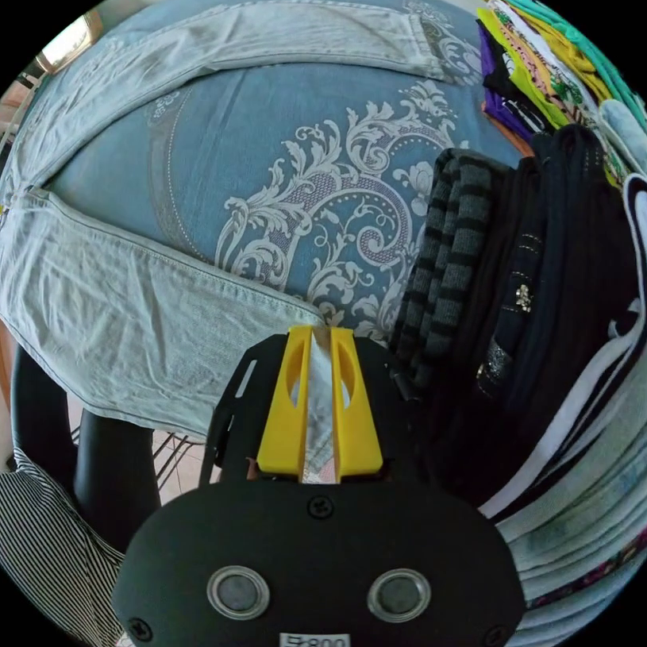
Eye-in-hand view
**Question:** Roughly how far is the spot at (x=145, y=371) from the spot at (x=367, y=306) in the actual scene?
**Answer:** about 24.7 centimetres

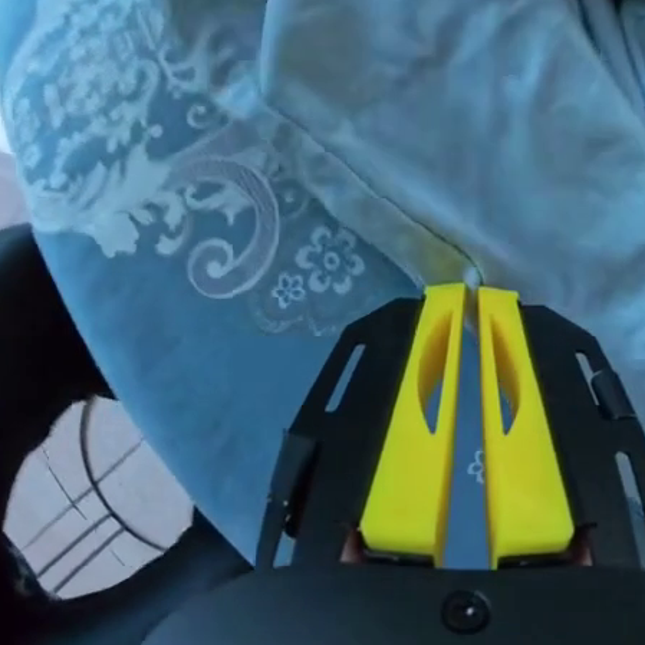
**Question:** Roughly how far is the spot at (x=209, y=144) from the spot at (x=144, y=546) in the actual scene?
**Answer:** about 97.2 centimetres

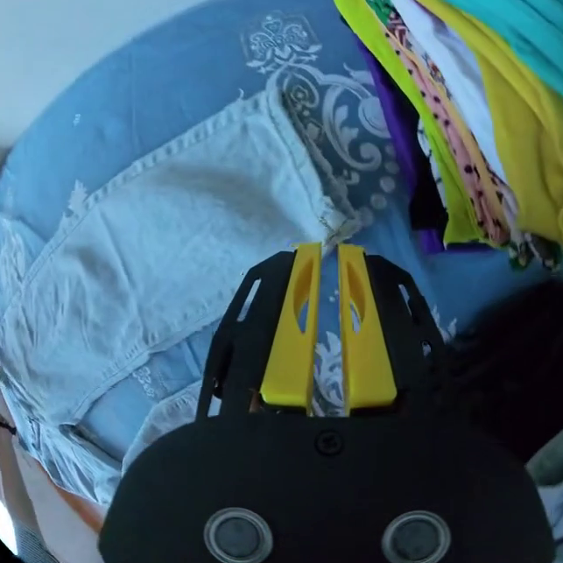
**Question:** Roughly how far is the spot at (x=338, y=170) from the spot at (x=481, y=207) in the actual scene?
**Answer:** about 14.8 centimetres

